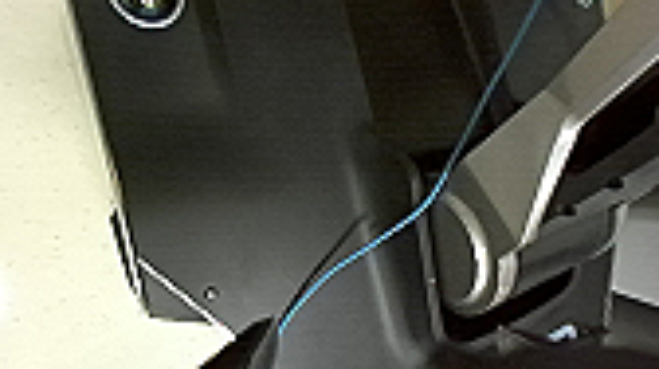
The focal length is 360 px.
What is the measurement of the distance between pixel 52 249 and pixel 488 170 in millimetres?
556

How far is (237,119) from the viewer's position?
29.2 centimetres

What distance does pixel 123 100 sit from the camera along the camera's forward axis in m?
0.265

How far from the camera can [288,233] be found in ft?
0.963

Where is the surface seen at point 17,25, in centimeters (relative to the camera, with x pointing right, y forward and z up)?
(-40.7, 46.4, 20.8)

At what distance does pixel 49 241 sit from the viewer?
1.598 ft

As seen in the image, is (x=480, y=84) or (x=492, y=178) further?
(x=480, y=84)

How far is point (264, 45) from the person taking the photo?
30.4cm

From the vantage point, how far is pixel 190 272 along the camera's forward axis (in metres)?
0.269

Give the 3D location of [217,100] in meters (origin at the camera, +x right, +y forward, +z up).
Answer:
(-0.090, 0.288, 0.069)

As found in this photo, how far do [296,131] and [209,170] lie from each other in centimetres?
7.8

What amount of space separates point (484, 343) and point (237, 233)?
0.248m

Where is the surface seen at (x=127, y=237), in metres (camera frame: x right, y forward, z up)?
(-0.148, 0.260, -0.039)

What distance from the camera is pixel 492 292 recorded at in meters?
0.269

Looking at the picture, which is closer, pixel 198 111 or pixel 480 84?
pixel 198 111

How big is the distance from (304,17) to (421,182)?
179 mm

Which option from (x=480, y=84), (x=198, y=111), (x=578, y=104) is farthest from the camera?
(x=480, y=84)

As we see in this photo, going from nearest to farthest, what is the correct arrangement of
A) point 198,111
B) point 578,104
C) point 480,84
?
point 578,104 → point 198,111 → point 480,84

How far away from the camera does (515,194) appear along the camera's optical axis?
24.8 cm

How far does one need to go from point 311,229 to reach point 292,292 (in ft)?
0.175

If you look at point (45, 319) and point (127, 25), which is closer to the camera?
point (127, 25)

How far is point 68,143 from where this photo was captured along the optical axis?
1.610ft

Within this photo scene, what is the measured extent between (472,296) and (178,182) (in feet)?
0.802
